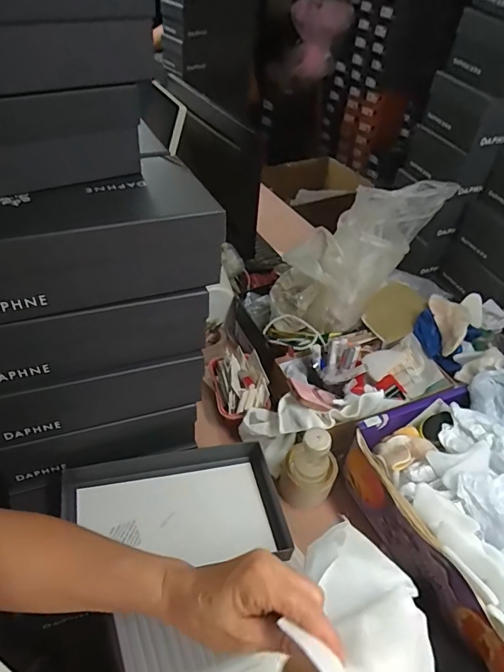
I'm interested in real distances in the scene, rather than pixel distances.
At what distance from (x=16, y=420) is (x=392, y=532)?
571 mm

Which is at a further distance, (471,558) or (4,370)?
(471,558)

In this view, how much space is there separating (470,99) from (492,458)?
709 mm

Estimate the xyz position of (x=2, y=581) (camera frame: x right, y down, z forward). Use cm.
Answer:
(-19.7, 19.3, 32.5)

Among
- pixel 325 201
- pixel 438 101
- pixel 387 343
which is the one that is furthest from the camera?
pixel 325 201

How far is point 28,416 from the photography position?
57.0cm

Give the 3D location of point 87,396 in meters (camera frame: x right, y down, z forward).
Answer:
(-0.222, 0.083, 0.592)

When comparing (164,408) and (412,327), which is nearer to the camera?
(164,408)

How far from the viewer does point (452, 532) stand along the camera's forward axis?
59.9cm

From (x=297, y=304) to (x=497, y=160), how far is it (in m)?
0.509

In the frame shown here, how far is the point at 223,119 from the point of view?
114.0 cm

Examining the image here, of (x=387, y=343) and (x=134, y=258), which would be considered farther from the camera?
(x=387, y=343)

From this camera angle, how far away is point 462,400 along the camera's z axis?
80.3cm

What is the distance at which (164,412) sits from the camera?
0.670m

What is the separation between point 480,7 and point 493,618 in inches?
40.32

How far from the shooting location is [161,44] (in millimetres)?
1714

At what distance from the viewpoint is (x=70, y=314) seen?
0.518 metres

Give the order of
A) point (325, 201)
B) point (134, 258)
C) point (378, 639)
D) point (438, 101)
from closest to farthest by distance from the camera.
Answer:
point (378, 639) < point (134, 258) < point (438, 101) < point (325, 201)

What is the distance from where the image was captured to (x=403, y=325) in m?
1.014

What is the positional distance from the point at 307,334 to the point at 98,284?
1.807 ft

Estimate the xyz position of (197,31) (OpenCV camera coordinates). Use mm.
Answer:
(-189, -990, 1629)

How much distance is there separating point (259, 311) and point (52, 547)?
75.3 centimetres

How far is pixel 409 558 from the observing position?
66.0cm
